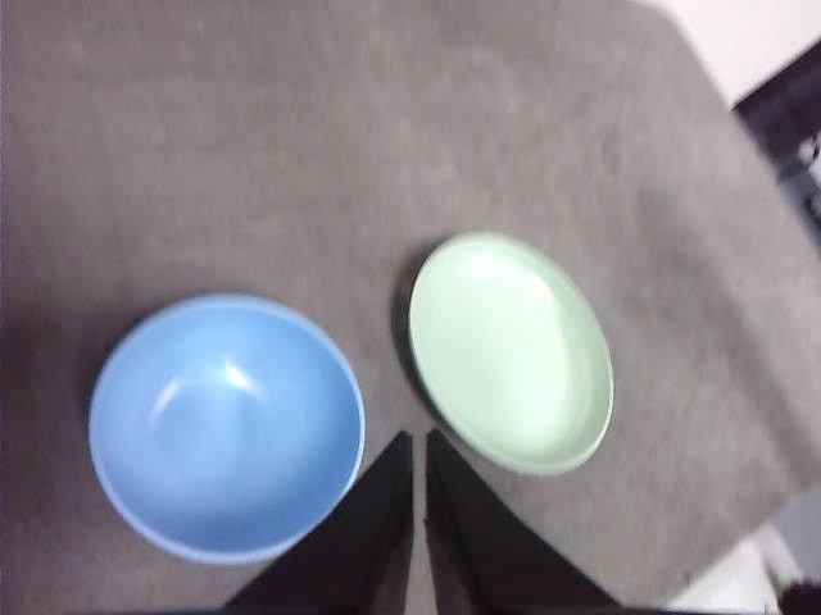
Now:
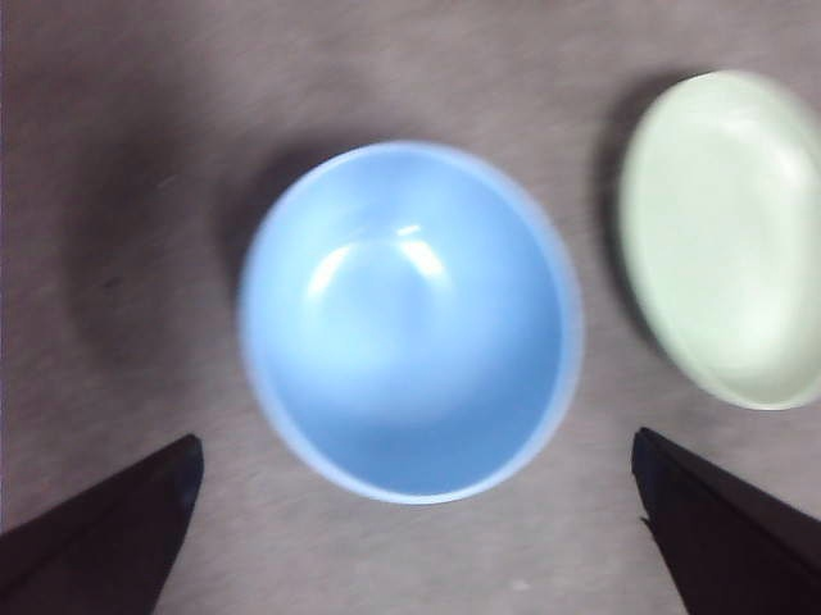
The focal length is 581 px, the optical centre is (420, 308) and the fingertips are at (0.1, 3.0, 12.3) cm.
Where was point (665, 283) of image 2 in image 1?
[455, 388]
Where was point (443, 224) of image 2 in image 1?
[258, 357]
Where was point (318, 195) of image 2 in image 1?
[149, 344]
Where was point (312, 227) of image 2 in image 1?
[147, 369]
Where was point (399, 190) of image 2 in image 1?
[218, 334]
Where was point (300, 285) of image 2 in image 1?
[142, 414]
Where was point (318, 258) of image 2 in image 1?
[156, 392]
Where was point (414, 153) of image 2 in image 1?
[230, 306]
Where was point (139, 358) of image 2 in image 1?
[9, 488]
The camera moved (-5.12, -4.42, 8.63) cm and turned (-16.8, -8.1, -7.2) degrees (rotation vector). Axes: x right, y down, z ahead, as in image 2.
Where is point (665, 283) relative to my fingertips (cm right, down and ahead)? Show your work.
Same point in image 1: (455, 388)
Lens distortion: small
Corrected for the turn = (455, 388) rotated by (16.8, 8.1, 7.2) degrees = (540, 226)
Shift in x = 540 - 665 = -125 px
Pixels from centre = 540 - 420 = 120 px
Depth = (focal length · move right - pixels from centre · move ahead) / shift = (581 · (-5.12) - 120 · 8.63) / (-125) = (-2974.72 - 1035.6) / (-125) = -4010.32 / (-125) = 32.1 cm
Right of the camera ≈ 13.4 cm
Down from the camera ≈ -1.3 cm
From the fingertips = (right, down, depth) - fingertips = (13.4, -1.3, 32.1) - (0.1, 3.0, 12.3) = (13.3, -4.3, 19.8) cm
If I closed now, would that point be between the fingertips? no
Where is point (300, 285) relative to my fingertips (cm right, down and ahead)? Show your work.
Same point in image 1: (142, 414)
Lens distortion: small
Corrected for the turn = (142, 414) rotated by (16.8, 8.1, 7.2) degrees = (238, 213)
Shift in y = 213 - 285 = -72 px
Pixels from centre = 213 - 308 = -95 px
Depth = (focal length · move down - pixels from centre · move ahead) / shift = (581 · (-4.42) - (-95) · 8.63) / (-72) = (-2568.02 - (-819.85)) / (-72) = -1748.17 / (-72) = 24.3 cm
Right of the camera = (x - centre x) · depth / focal length = (300 - 420) · 24.3 / 581 = -5.0 cm
Down from the camera = (y - centre y) · depth / focal length = (285 - 308) · 24.3 / 581 = -1.0 cm
From the fingertips = (right, down, depth) - fingertips = (-5.0, -1.0, 24.3) - (0.1, 3.0, 12.3) = (-5.1, -4.0, 12.0) cm
If I closed now, would that point be between the fingertips? no
